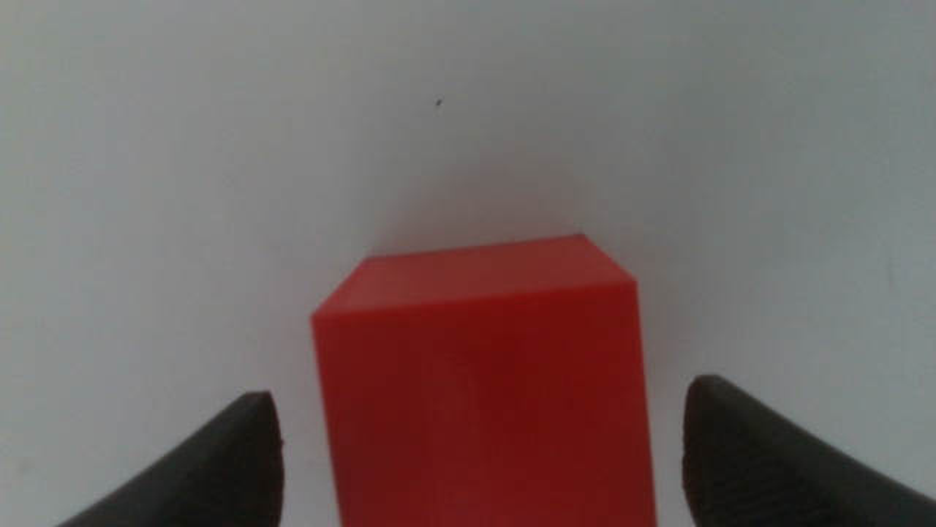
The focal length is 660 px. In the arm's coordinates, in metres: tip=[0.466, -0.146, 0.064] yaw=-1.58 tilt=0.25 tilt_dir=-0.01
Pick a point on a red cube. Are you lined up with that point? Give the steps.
Red cube: at (483, 387)
Where the gripper would land: (496, 426)
Error right in the image ≈ -0.002 m
Error up in the image ≈ 0.010 m
Image right, in the arm's axes = (cos(yaw), sin(yaw)) = (cos(-1.58), sin(-1.58)) = (-0.009, -1.000)
Image up, in the arm's axes = (-sin(yaw), cos(yaw)) = (1.000, -0.009)
Move = error right * image right + error up * image up = -0.002 * (-0.009, -1.000) + 0.010 * (1.000, -0.009) = (0.010, 0.002) m
Target = tip + move = (0.466, -0.146) + (0.010, 0.002) = (0.476, -0.144) m
Length of the move = sqrt(0.010^2 + 0.002^2) = 0.010 m
Lined up (within 0.02 m)? 0.010 < 0.02, so yes
